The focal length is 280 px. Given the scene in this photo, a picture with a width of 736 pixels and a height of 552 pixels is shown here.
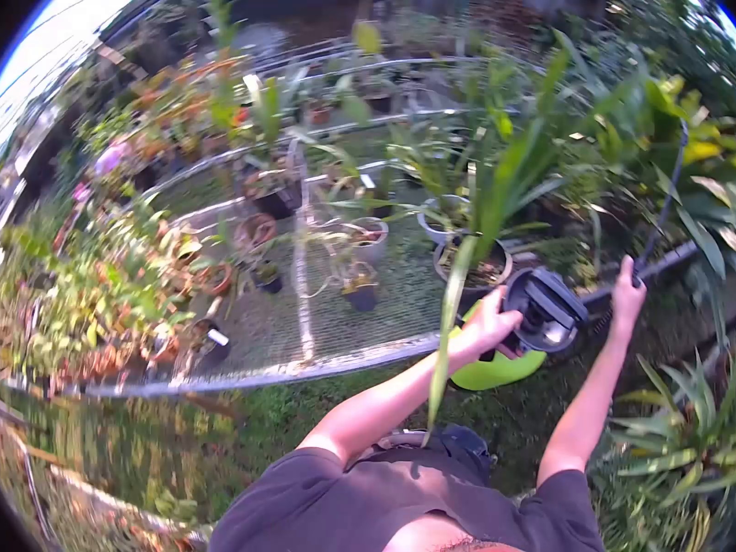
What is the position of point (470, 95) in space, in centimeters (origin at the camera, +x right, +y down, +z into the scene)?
(64.1, -117.7, 147.5)

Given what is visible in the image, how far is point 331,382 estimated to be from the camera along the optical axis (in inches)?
58.11

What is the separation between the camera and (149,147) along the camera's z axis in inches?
51.93

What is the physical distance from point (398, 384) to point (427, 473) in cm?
14.5

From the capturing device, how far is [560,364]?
1164 millimetres

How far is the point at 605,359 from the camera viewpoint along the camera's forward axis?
0.316 metres

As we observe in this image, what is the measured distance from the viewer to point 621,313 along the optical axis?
314mm

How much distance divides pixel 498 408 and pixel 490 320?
1171mm

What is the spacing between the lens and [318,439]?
0.348 m

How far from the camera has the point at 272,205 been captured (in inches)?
42.22

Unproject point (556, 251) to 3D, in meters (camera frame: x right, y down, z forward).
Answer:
(0.695, -0.094, 0.879)

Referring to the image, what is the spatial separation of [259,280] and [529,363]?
882 mm

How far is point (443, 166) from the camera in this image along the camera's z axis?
100.5 centimetres

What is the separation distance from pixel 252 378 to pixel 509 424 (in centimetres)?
124.4

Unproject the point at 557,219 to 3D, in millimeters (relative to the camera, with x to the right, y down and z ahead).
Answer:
(756, -231, 937)

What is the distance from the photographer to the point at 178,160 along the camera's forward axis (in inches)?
60.55
